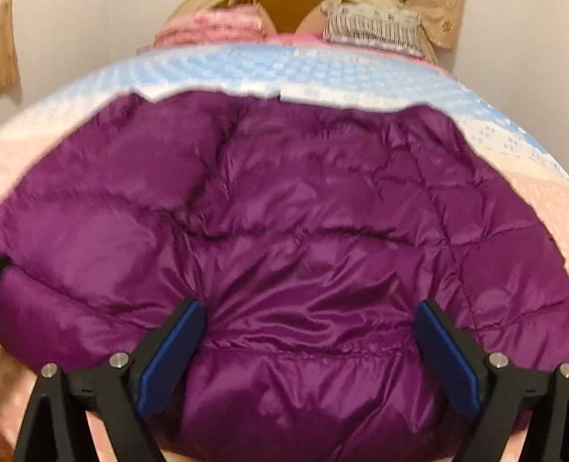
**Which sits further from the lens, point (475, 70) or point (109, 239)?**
point (475, 70)

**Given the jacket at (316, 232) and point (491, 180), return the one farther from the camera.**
point (491, 180)

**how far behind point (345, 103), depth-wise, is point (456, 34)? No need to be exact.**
77 cm

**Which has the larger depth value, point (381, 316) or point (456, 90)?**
point (456, 90)

